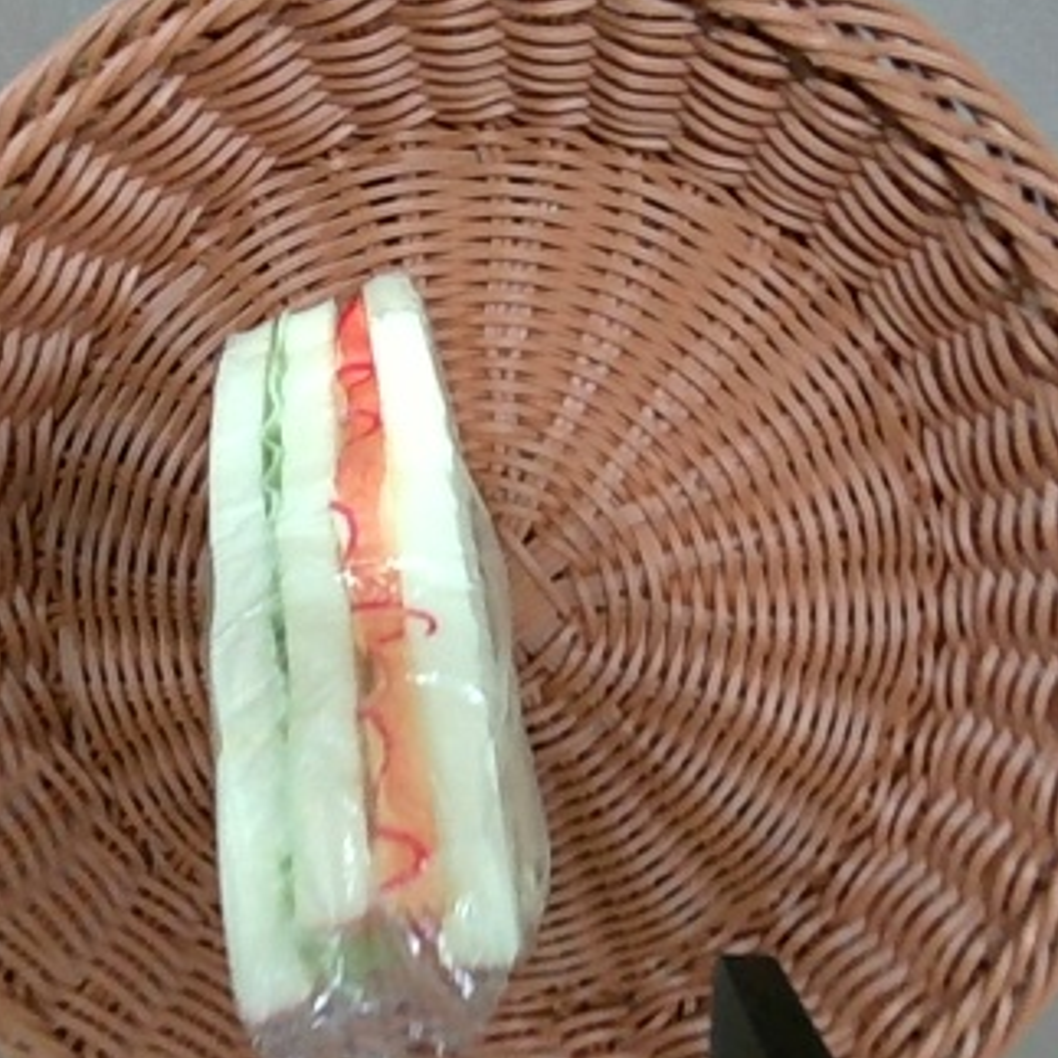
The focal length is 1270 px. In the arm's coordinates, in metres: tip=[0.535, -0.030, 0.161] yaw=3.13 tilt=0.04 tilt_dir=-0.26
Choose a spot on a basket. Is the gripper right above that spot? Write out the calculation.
Basket: pixel (820, 411)
Where the gripper would land: (373, 852)
Offset right in the image ≈ 0.096 m
Offset up in the image ≈ 0.066 m
Image right, in the arm's axes = (cos(yaw), sin(yaw)) = (cos(3.13), sin(3.13)) = (-1.000, 0.012)
Image up, in the arm's axes = (-sin(yaw), cos(yaw)) = (-0.012, -1.000)
Move = offset right * image right + offset up * image up = 0.096 * (-1.000, 0.012) + 0.066 * (-0.012, -1.000) = (-0.097, -0.065) m
Target = tip + move = (0.535, -0.030) + (-0.097, -0.065) = (0.438, -0.095) m
Distance to move = sqrt((-0.097)^2 + (-0.065)^2) = 0.117 m
Lined up (within 0.02 m)? 0.117 >= 0.02, so no
